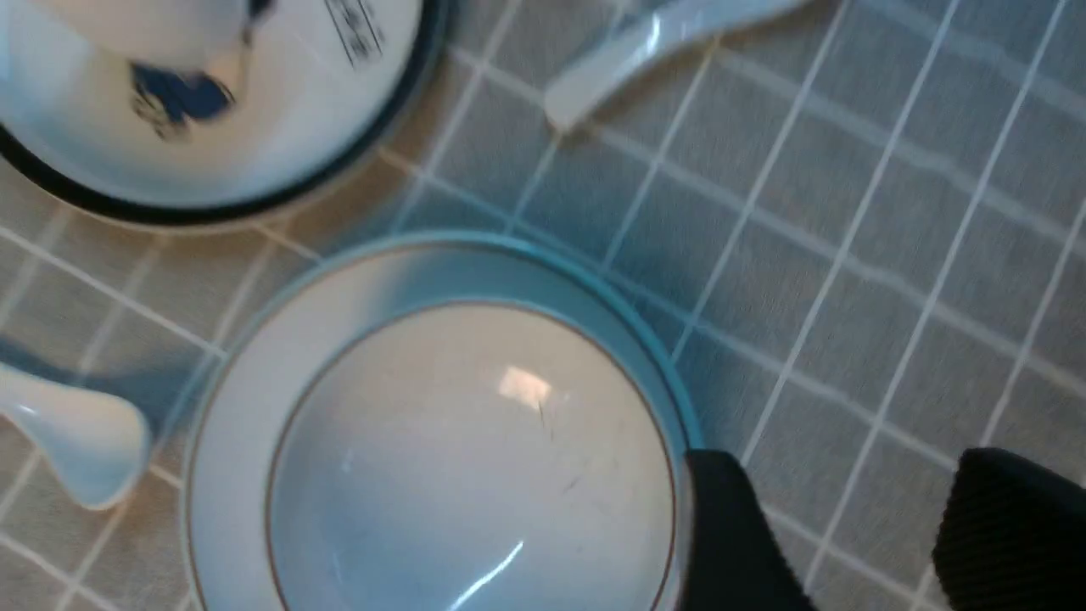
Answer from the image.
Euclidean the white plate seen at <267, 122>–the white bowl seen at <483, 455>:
6.0 inches
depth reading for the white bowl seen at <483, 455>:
10.5 inches
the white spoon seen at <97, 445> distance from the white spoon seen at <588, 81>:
8.9 inches
